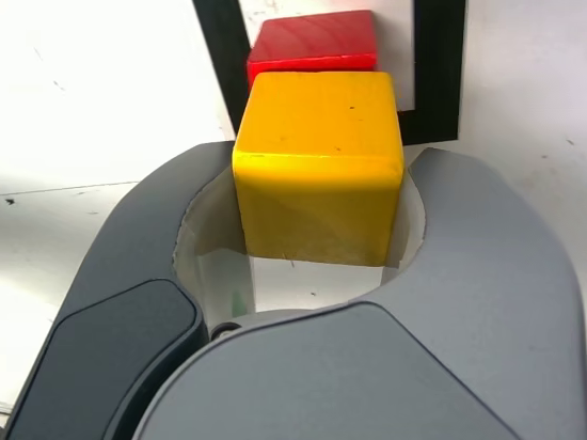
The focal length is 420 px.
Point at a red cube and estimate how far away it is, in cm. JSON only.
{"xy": [314, 38], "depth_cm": 13.9}
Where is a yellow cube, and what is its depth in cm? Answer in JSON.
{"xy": [318, 167], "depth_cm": 9.6}
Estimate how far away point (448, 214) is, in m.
0.079
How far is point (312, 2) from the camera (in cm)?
15.3
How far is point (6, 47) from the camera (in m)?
0.187
